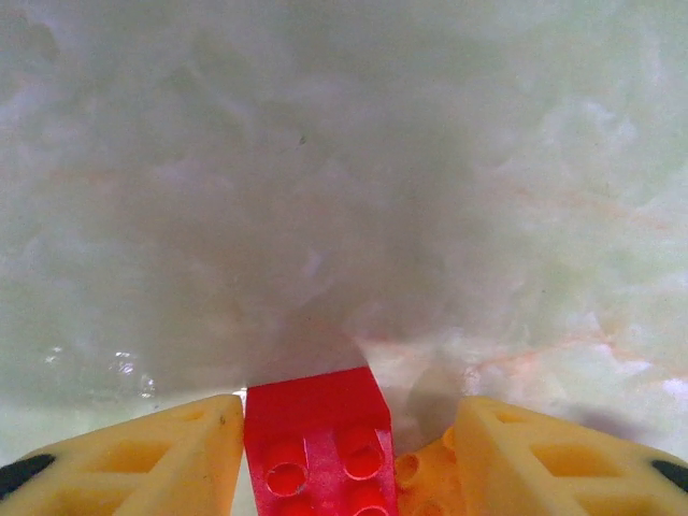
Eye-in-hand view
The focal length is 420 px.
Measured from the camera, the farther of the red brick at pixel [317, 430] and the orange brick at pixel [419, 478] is the orange brick.
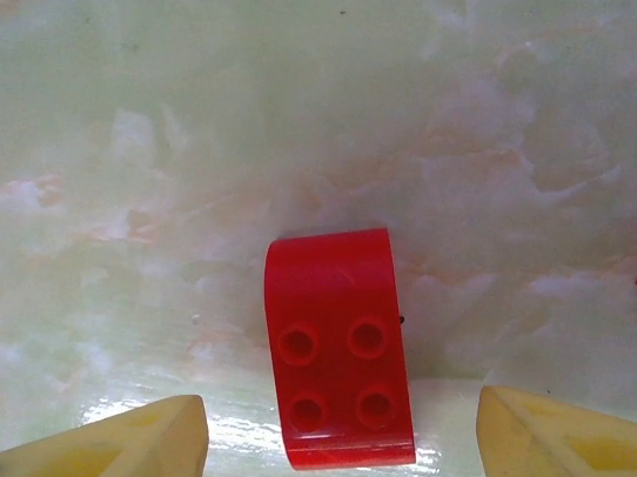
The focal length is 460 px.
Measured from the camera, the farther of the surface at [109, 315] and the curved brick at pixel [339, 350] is the surface at [109, 315].
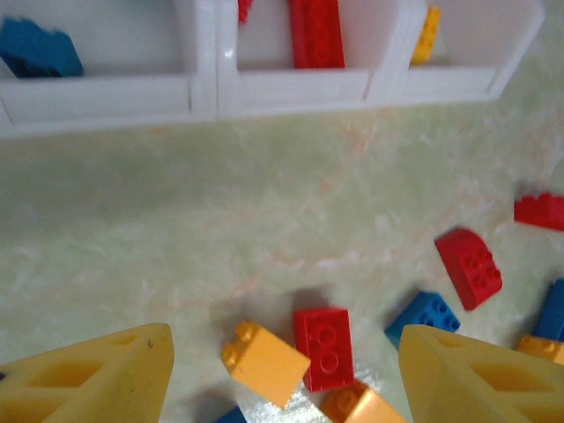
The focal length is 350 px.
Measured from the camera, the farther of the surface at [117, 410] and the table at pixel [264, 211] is the table at pixel [264, 211].
